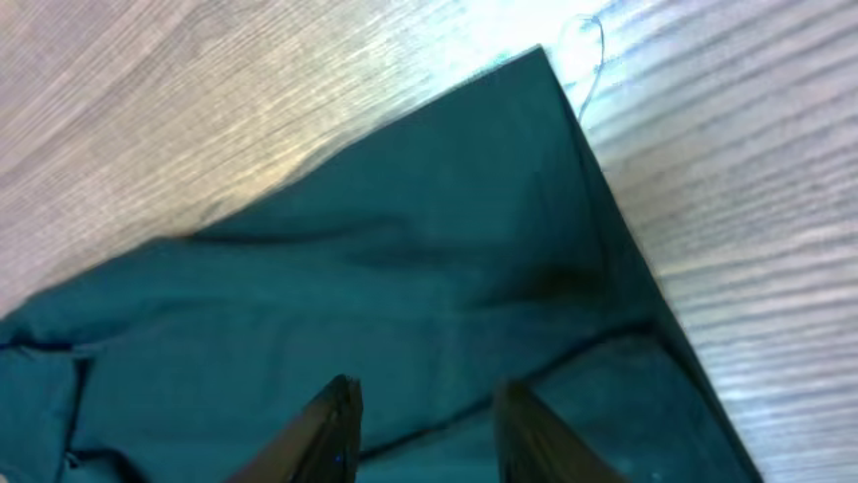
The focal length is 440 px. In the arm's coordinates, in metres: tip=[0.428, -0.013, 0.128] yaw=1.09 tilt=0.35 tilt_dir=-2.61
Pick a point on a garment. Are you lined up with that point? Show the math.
Garment: pixel (404, 281)
Where the gripper would land: (504, 247)
Gap right in the picture ≈ -0.054 m
Gap up in the picture ≈ -0.024 m
Picture right, in the arm's axes = (cos(yaw), sin(yaw)) = (cos(1.09), sin(1.09)) = (0.462, 0.887)
Picture up, in the arm's axes = (-sin(yaw), cos(yaw)) = (-0.887, 0.462)
Move = gap right × picture right + gap up × picture up = -0.054 × (0.462, 0.887) + (-0.024) × (-0.887, 0.462) = (-0.004, -0.059) m
Target = tip + move = (0.428, -0.013) + (-0.004, -0.059) = (0.424, -0.072) m
Length of the move = √((-0.004)² + (-0.059)²) = 0.059 m
Lined up (within 0.02 m)? 0.059 ≥ 0.02, so no
